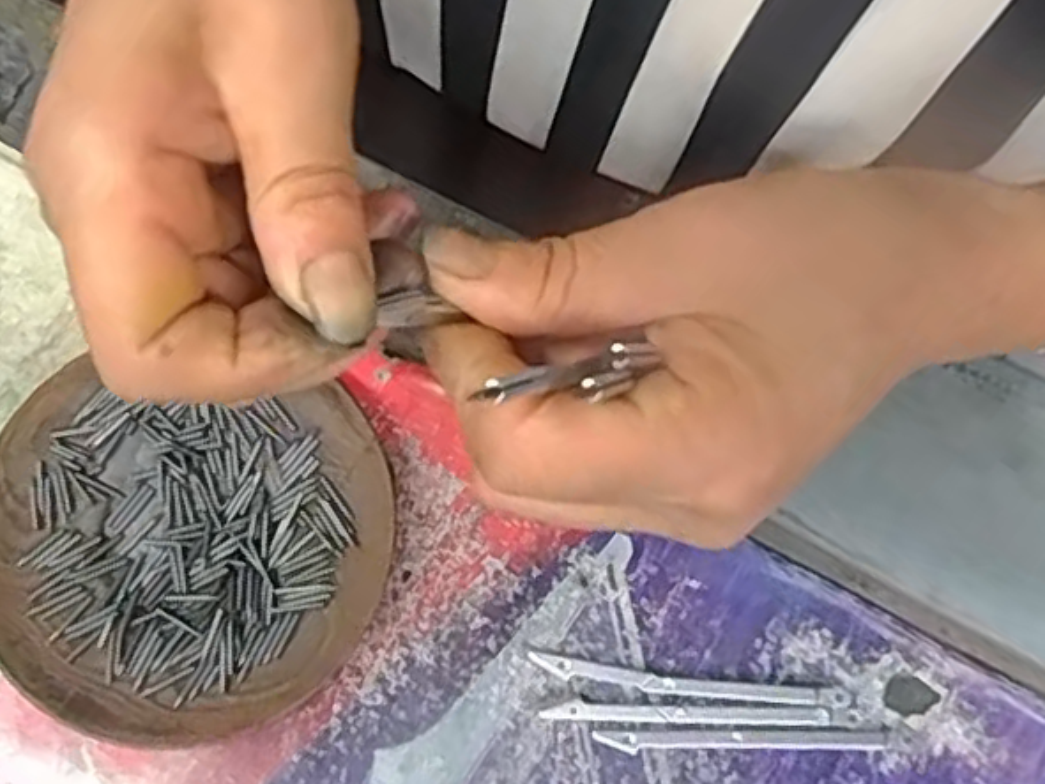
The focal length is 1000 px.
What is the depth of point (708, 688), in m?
0.284
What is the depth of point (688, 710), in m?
0.282
